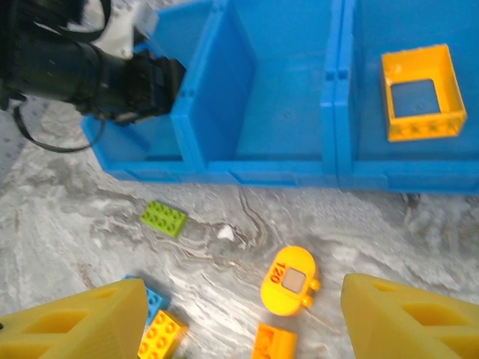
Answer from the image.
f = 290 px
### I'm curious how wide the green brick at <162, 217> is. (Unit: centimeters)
Around 3.1 cm

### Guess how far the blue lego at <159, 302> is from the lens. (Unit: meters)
Around 0.316 m

